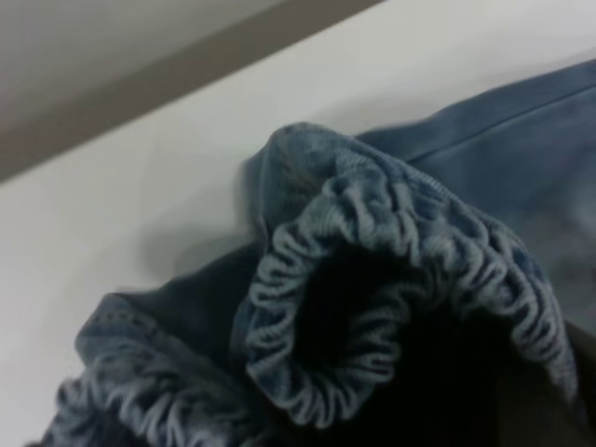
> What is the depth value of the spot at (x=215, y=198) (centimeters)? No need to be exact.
~32 cm.
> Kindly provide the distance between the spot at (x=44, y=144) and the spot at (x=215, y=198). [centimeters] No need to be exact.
~10 cm.
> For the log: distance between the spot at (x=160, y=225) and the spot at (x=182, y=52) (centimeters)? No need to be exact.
~11 cm.
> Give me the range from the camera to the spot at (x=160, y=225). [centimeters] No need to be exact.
~31 cm.
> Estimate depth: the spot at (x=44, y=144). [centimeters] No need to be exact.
~31 cm.
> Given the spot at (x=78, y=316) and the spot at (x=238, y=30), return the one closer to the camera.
The spot at (x=78, y=316).
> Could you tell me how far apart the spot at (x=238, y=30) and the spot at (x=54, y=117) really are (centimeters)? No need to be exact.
~12 cm.
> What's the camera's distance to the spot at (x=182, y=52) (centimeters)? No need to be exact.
~34 cm.
